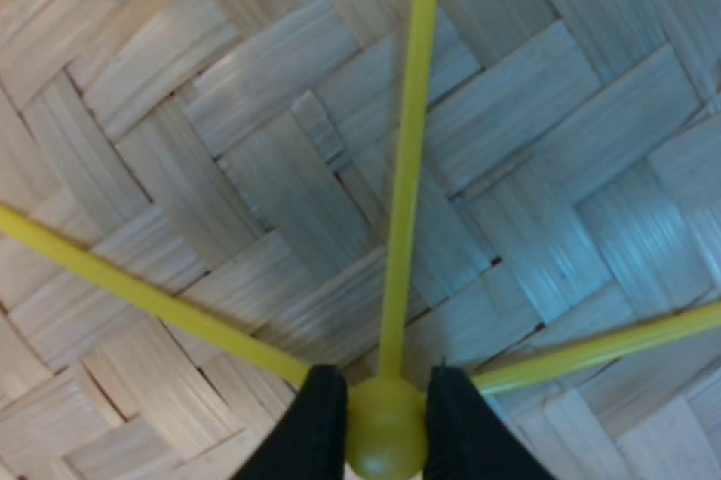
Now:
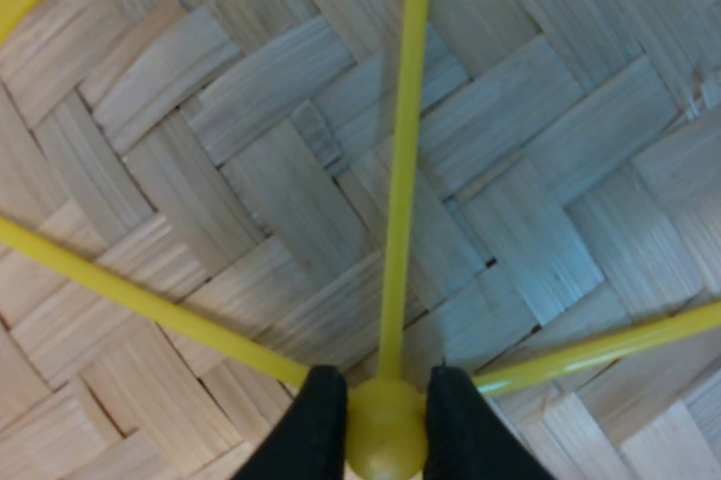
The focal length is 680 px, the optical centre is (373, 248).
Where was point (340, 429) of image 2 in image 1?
on the gripper
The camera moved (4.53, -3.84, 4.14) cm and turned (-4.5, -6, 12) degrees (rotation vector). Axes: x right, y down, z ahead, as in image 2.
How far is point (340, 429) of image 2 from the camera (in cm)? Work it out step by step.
Same point in image 1: it moves with the camera, so can't triangulate
Depth ~ 10.1 cm
